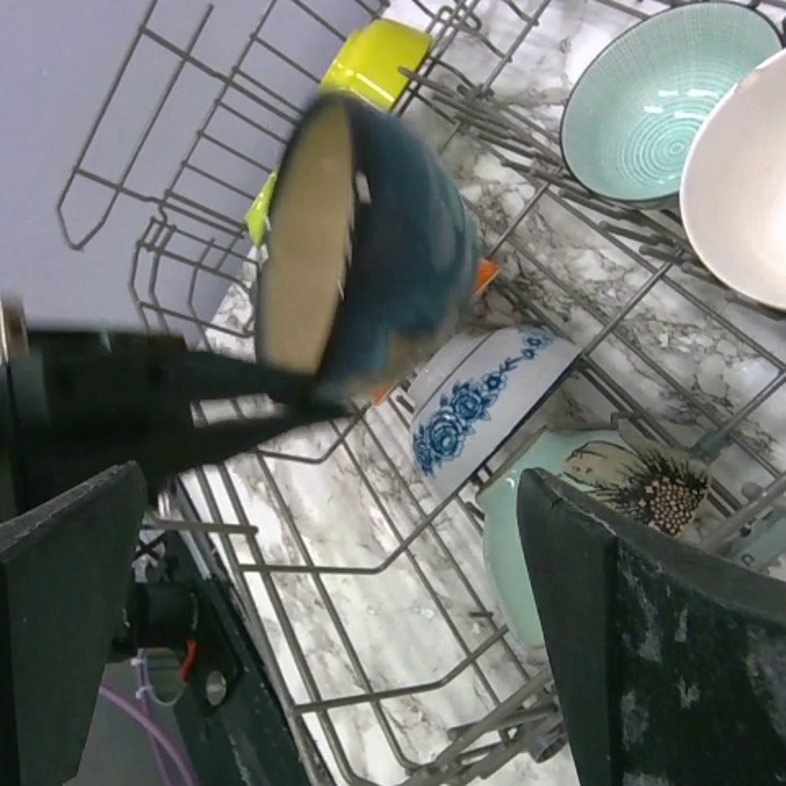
Along the gripper's forward direction, how far do the fingertips have left to the ribbed pale teal bowl located at [639, 105]?
28.6 centimeters.
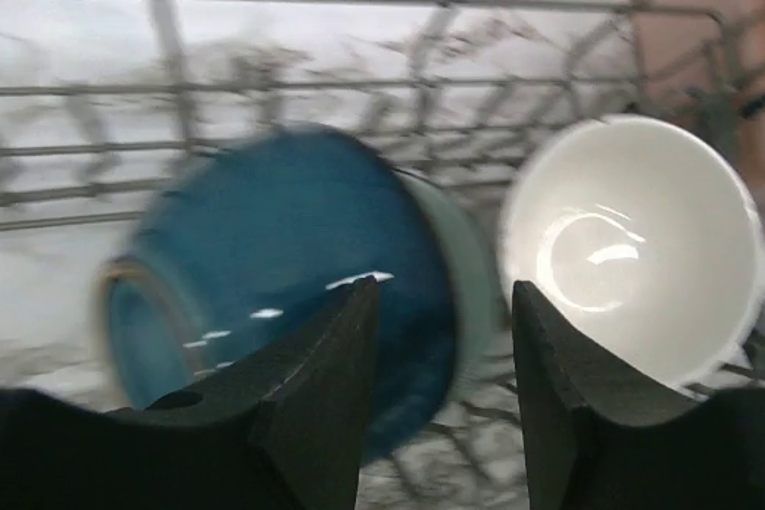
Along the gripper's forward direction, how far do the fingertips have left to the plain white bowl located at [630, 221]?
10.4 centimeters.
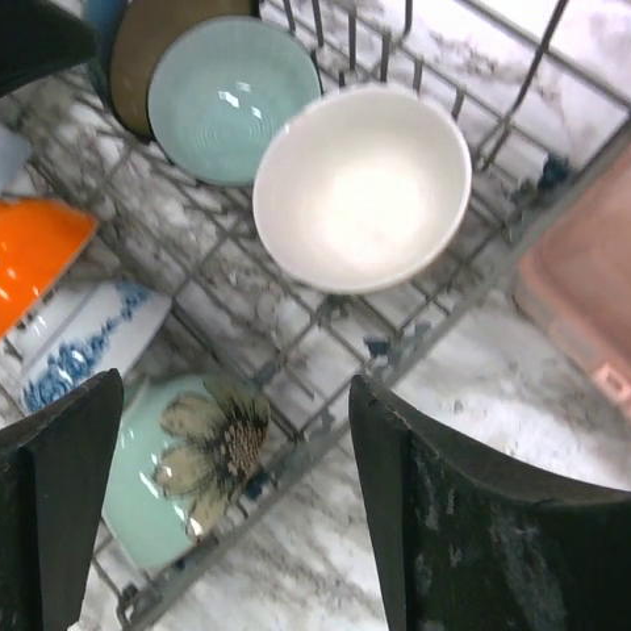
Along the gripper's forward direction, how far do the fingertips have left to the teal bowl located at [235, 78]?
27.7 centimeters.
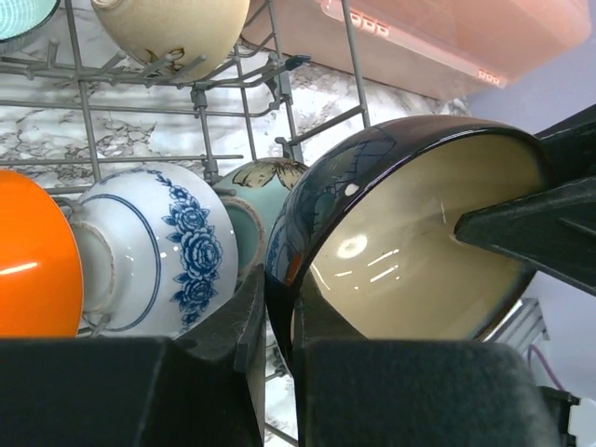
Along the gripper's forward direction, how far do the fingertips have left to the teal bowl located at [262, 183]?
9.6 centimeters.
